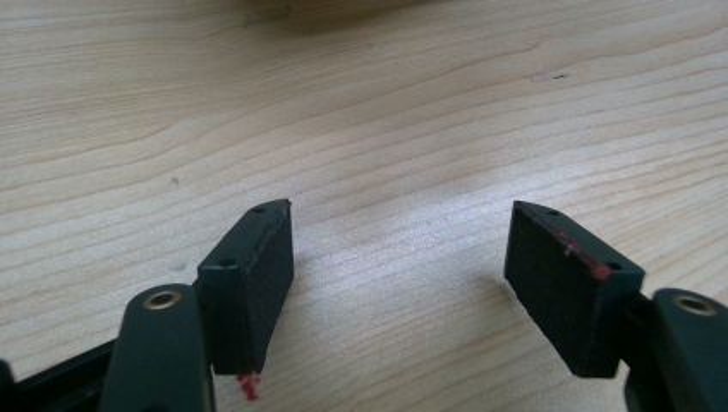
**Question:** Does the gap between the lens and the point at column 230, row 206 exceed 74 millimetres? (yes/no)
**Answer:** Yes.

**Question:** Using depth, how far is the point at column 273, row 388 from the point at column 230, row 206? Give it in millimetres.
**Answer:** Around 56 millimetres.

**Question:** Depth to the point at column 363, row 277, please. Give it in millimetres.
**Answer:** That's 110 millimetres.

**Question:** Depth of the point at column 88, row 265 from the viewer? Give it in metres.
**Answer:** Roughly 0.108 metres.

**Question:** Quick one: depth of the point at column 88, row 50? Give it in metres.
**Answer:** Around 0.153 metres.

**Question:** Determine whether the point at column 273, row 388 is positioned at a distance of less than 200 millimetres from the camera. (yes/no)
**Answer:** Yes.

